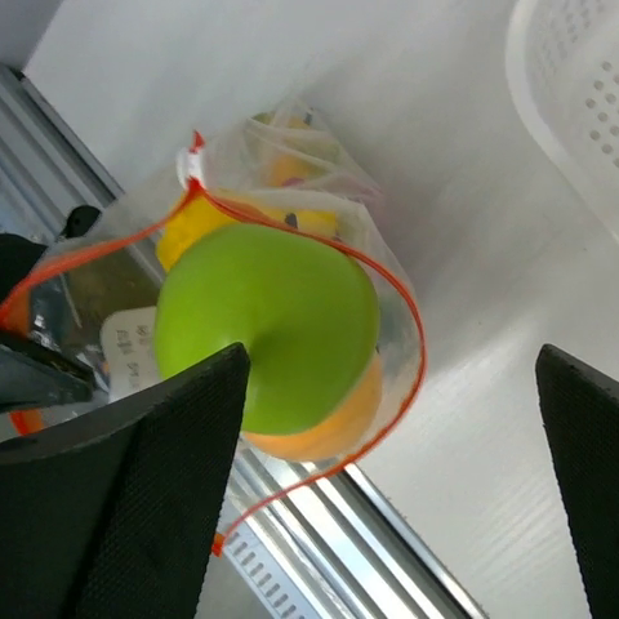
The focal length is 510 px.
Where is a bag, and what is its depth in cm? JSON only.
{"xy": [194, 200], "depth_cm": 20.1}
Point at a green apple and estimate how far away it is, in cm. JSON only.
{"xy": [274, 290], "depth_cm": 17.5}
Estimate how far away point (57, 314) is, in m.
0.207
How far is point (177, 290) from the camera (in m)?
0.180
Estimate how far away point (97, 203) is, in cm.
46.8
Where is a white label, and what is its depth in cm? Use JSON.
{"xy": [127, 329], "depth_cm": 22.1}
